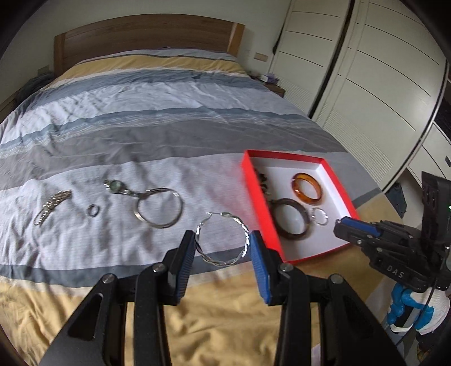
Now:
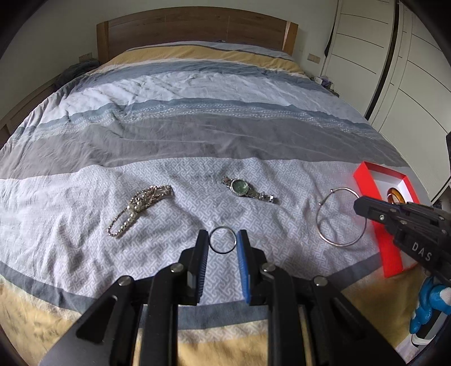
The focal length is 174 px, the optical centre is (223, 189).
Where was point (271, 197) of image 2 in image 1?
[136, 193]
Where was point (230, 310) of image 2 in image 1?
[89, 274]
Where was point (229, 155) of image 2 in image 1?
[113, 162]
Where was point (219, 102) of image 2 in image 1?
[132, 113]
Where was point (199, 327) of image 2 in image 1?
[73, 284]
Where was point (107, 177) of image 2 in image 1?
[38, 187]
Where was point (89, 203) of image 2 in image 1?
[27, 206]
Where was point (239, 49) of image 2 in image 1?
[180, 55]
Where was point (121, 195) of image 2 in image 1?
[44, 199]
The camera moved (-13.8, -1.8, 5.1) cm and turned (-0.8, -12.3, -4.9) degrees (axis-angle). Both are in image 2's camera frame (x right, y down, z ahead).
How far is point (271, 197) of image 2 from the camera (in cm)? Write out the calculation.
Same point in image 1: (136, 193)
Lens distortion: too large to triangulate
Depth by eye: about 21.0 cm
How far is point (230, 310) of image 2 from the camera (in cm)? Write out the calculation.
Same point in image 1: (89, 274)
Lens distortion: too large to triangulate
Depth by eye: about 12.3 cm
